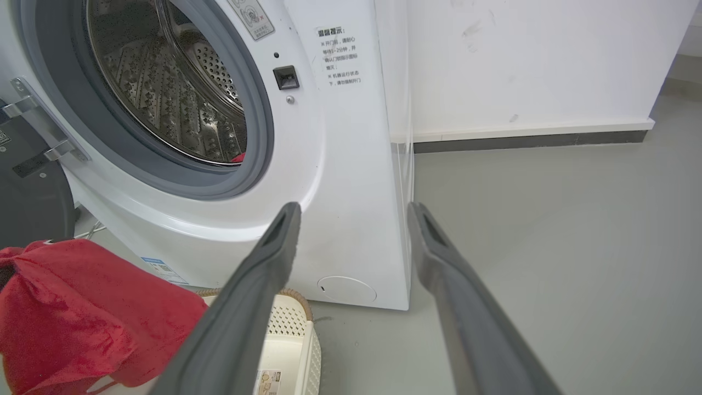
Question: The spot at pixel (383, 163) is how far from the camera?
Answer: roughly 301mm

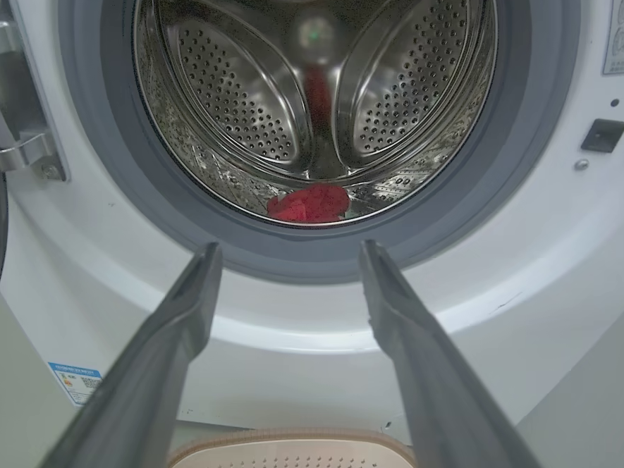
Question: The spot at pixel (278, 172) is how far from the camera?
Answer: roughly 692mm

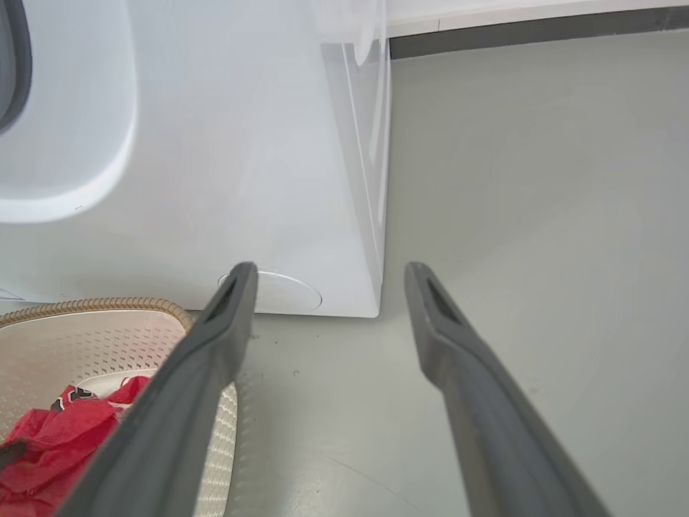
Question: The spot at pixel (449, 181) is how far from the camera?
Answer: roughly 580mm

